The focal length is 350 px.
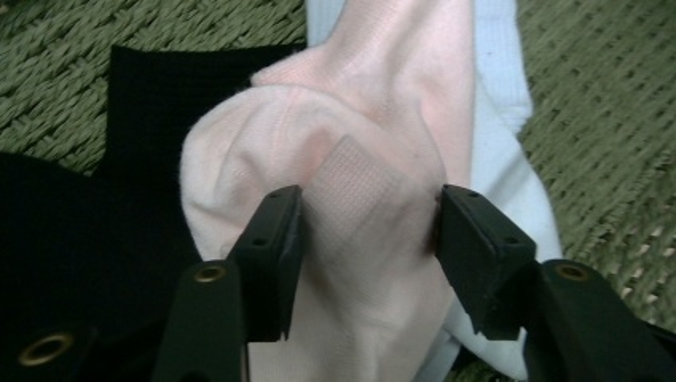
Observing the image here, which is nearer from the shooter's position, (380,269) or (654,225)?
(380,269)

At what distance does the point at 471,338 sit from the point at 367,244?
3.21 inches

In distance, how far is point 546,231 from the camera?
151 millimetres

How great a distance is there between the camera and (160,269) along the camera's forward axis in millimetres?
119

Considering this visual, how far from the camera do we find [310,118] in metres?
0.085

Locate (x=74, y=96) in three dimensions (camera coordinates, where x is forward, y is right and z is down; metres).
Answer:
(0.132, -0.101, -0.037)

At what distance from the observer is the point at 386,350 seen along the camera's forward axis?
0.285 ft

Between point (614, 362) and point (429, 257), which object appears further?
point (429, 257)

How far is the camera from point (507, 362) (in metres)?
0.129

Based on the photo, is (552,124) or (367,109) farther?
(552,124)

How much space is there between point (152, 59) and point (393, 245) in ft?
0.371

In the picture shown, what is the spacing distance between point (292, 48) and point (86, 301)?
0.123 metres

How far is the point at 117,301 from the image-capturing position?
12.1 cm

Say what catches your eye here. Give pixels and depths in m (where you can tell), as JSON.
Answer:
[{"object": "pale blue sock", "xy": [499, 96]}, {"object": "black cloth", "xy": [120, 198], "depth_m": 0.109}]

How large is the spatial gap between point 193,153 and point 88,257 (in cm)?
6.0

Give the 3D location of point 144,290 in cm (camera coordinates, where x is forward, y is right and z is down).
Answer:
(12.1, -6.8, 3.5)

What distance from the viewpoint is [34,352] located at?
4.8 centimetres

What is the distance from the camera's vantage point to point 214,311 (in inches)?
2.11
